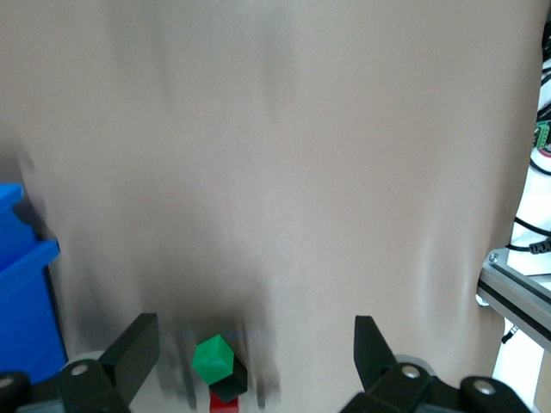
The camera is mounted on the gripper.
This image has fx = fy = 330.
Would a move to the left bring the gripper in line with the green cube at 212,360?

Yes.

Robot self-check: advance 300 millimeters in gripper direction; still short of the green cube at 212,360?

No.

